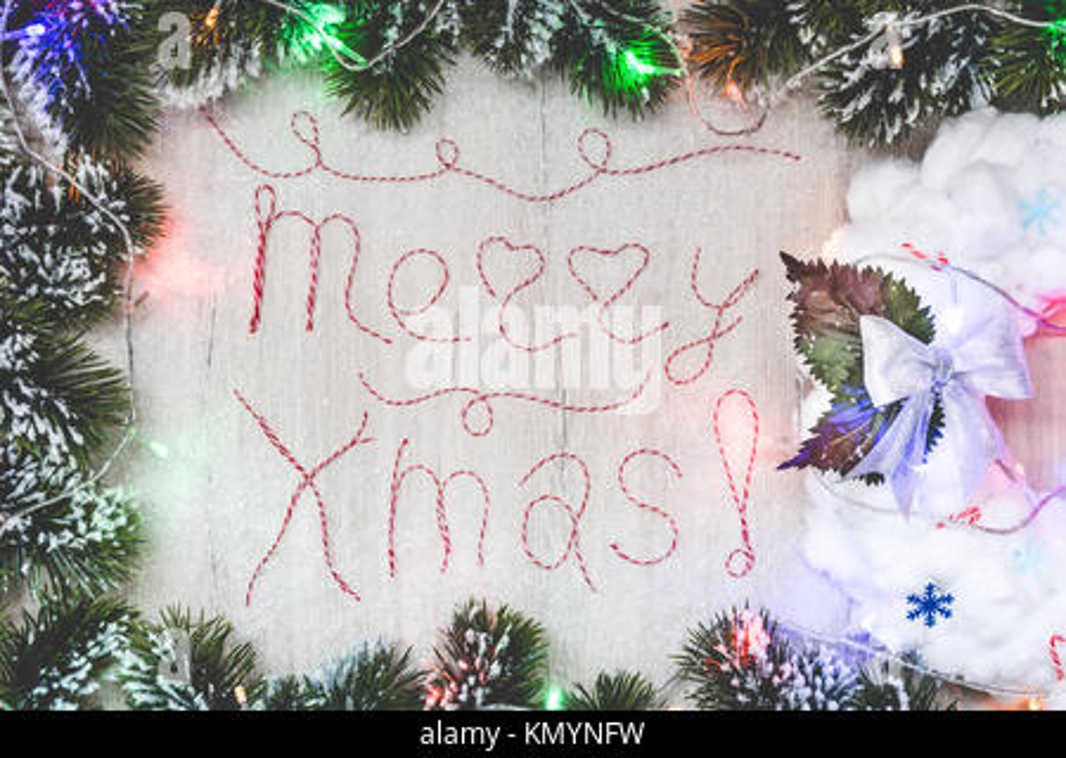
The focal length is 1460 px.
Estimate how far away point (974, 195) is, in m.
0.627
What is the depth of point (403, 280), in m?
0.657
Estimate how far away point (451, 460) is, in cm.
65.6
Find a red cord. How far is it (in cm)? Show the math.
Location: (299, 491)
Edge pixels: (235, 389), (342, 591)
Size in the image = √((342 − 235)² + (591 − 389)²) = 229 px
Actual size ≈ 10.2 cm
Distance from the camera = focal length × actual size ÷ size in the image = 1460 × 10.2 ÷ 229 = 65.0 cm
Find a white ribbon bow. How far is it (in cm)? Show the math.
Location: (946, 384)
Edge pixels: (856, 477), (1005, 316)
Size in the image = √((1005 − 856)² + (477 − 316)²) = 219 px
Actual size ≈ 9.3 cm
Distance from the camera = focal length × actual size ÷ size in the image = 1460 × 9.3 ÷ 219 = 62.0 cm
